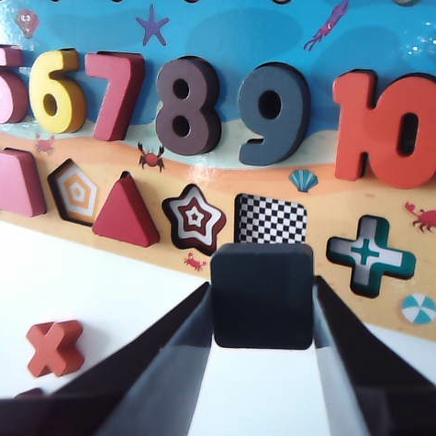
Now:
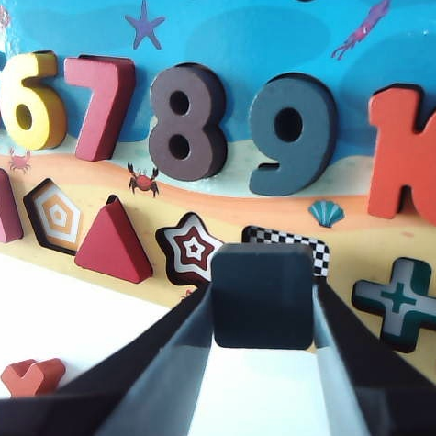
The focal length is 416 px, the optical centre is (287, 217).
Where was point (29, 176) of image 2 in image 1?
[53, 157]
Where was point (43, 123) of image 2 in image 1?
[66, 110]
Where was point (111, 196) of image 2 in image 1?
[124, 172]
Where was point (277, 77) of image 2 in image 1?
[260, 66]
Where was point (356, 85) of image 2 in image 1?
[323, 71]
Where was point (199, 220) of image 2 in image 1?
[199, 191]
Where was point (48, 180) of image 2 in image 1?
[69, 160]
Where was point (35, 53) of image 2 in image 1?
[60, 50]
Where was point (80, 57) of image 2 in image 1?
[98, 53]
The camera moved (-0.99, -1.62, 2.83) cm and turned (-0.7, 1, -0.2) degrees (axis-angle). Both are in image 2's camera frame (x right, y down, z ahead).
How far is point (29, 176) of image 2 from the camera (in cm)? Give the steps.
In image 1: (53, 157)
Lens distortion: small
With the camera's turn undone = (53, 157) rotated by (0.7, -1, 0.2) degrees = (43, 150)
Disparity in y = 150 − 176 = -26 px
Pixels from centre = 150 − 217 = -67 px
Depth = (focal length × move down − pixels from centre × move ahead) ÷ disparity = (416 × (-1.62) − (-67) × 2.83) ÷ (-26) = (-673.92 − (-189.61)) ÷ (-26) = -484.31 ÷ (-26) = 18.6 cm
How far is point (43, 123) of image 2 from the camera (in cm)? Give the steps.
In image 1: (66, 110)
Lens distortion: small
With the camera's turn undone = (66, 110) rotated by (0.7, -1, 0.2) degrees = (56, 103)
Disparity in y = 103 − 123 = -20 px
Pixels from centre = 103 − 217 = -114 px
Depth = (focal length × move down − pixels from centre × move ahead) ÷ disparity = (416 × (-1.62) − (-114) × 2.83) ÷ (-20) = (-673.92 − (-322.62)) ÷ (-20) = -351.3 ÷ (-20) = 17.6 cm
